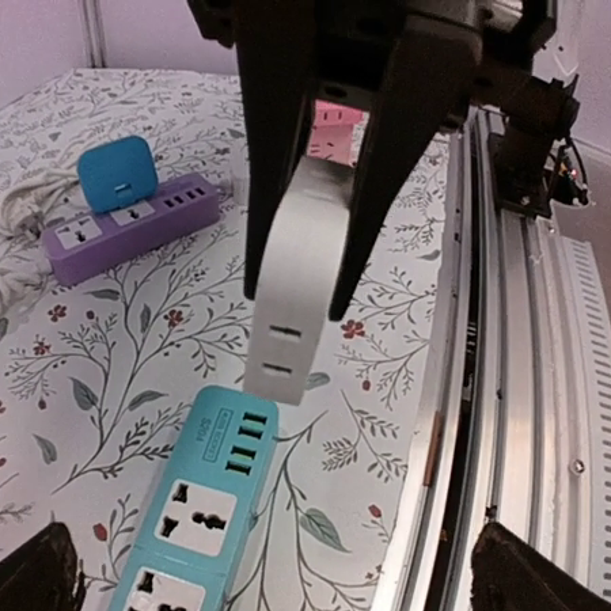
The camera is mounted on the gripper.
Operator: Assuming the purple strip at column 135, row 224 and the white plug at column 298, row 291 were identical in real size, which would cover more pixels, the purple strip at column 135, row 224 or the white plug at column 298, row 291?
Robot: The white plug
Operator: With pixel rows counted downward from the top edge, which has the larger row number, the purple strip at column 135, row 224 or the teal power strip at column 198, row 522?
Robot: The teal power strip
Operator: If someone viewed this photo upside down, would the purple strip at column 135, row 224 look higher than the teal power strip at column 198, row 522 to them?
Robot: No
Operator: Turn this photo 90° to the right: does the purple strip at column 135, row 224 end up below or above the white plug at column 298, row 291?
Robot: Above
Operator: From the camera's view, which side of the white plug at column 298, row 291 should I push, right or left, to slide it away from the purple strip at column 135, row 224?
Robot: Left
